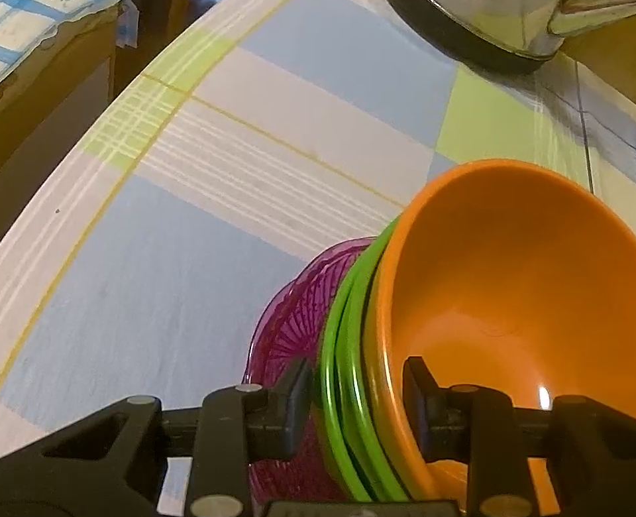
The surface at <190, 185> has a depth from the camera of 11 inches.
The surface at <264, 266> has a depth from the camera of 11 inches.
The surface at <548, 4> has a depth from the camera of 15 inches.
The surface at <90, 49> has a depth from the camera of 31 inches.
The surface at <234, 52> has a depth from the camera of 13 inches.
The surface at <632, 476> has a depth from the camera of 2 inches.
